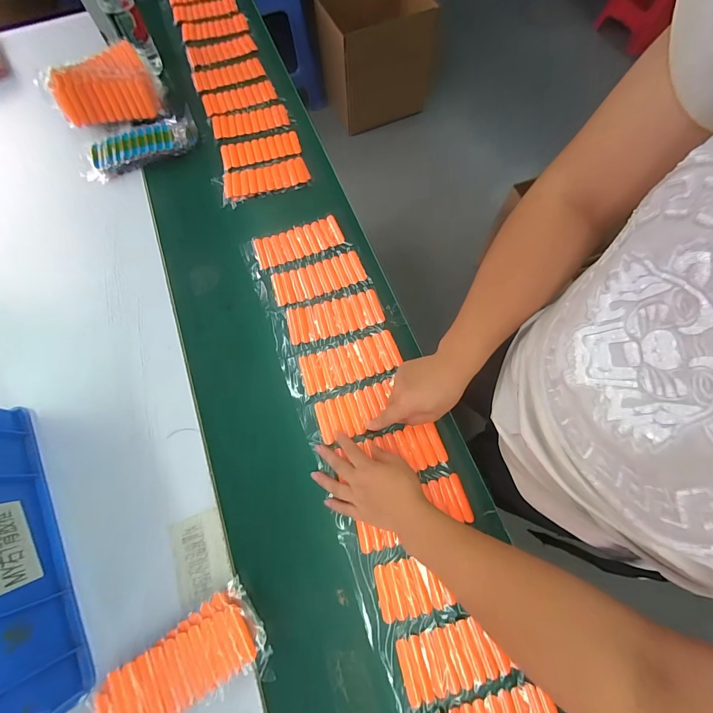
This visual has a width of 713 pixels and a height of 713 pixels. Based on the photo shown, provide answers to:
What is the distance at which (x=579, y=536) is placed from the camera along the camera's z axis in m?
0.396

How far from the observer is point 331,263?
0.593 metres

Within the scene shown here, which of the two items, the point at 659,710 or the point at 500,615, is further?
the point at 500,615

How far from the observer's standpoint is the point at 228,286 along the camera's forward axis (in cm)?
59.3

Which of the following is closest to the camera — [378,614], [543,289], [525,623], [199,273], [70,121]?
[525,623]

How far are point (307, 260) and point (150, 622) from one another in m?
0.552

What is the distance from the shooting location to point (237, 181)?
25.90 inches

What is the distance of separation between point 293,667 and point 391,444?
0.285 meters

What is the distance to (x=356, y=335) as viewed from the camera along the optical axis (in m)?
0.549

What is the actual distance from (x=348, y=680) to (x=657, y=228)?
0.534m

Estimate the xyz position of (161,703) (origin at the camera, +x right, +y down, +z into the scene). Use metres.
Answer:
(-0.217, 0.387, 0.383)

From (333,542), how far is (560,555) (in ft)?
1.070

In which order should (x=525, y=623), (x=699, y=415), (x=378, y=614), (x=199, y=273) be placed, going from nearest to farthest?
(x=699, y=415) → (x=525, y=623) → (x=378, y=614) → (x=199, y=273)

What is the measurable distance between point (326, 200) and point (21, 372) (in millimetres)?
582

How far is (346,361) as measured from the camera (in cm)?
53.5

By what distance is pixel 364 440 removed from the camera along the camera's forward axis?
0.492 meters

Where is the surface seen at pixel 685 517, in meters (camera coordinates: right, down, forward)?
(0.165, 0.081, 0.172)

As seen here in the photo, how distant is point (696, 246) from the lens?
171mm

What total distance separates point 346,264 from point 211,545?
0.467 metres

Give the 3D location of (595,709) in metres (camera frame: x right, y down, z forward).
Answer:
(0.140, 0.208, 0.202)

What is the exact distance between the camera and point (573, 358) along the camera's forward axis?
0.260 metres

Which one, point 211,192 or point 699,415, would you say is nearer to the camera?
point 699,415

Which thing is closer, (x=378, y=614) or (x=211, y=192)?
(x=378, y=614)
